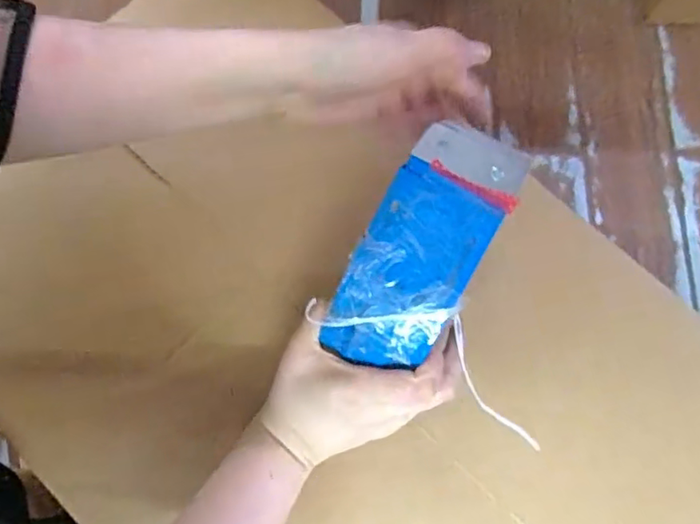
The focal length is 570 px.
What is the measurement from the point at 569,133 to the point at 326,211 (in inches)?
26.95

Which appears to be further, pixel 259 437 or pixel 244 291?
pixel 244 291

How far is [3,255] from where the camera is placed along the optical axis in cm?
43.1

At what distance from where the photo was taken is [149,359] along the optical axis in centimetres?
41.7

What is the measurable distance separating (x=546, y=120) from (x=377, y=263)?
774 mm

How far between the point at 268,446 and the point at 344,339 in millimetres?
82

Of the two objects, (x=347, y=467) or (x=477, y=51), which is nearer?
(x=477, y=51)

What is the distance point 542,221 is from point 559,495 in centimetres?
19.3

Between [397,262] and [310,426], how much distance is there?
4.62 inches

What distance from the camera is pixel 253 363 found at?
0.414 meters

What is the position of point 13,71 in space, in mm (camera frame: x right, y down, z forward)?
(-168, -95, 286)

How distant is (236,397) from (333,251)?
0.129m

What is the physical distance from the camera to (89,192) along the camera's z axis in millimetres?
443

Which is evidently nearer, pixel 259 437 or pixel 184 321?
pixel 259 437

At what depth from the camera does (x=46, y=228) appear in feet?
1.435

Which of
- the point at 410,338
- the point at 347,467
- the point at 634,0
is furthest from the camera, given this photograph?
the point at 634,0

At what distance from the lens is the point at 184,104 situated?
1.027 feet

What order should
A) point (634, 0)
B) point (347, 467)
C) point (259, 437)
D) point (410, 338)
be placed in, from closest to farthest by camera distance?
1. point (410, 338)
2. point (259, 437)
3. point (347, 467)
4. point (634, 0)

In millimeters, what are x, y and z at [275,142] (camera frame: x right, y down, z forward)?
(-59, -94, 451)

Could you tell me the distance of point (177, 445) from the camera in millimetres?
396

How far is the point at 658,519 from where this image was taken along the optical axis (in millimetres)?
380

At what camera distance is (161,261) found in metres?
0.443

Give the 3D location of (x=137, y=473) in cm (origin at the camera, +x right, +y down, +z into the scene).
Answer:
(-14.8, 14.7, 39.7)
